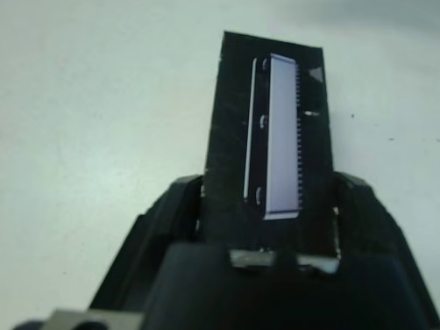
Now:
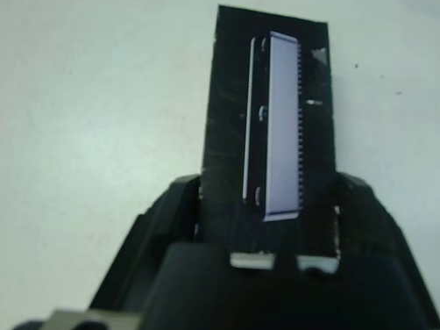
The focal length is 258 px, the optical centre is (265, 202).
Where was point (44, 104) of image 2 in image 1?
[76, 143]
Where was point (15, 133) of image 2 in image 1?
[48, 168]
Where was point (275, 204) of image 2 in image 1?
moved
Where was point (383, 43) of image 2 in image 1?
[376, 96]
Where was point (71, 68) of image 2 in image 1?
[103, 113]
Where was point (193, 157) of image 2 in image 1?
hidden
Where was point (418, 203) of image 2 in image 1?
[413, 237]
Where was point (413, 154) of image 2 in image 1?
[406, 193]
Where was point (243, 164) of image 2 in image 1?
moved
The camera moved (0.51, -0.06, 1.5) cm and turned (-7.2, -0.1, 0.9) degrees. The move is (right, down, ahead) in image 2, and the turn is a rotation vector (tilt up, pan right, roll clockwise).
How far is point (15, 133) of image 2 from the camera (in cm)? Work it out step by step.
In image 1: (48, 168)
Lens distortion: too large to triangulate
Depth by eye ≈ 15.1 cm
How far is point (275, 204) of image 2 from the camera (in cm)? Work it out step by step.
In image 1: it moved, so can't triangulate
Depth by eye ≈ 10.1 cm
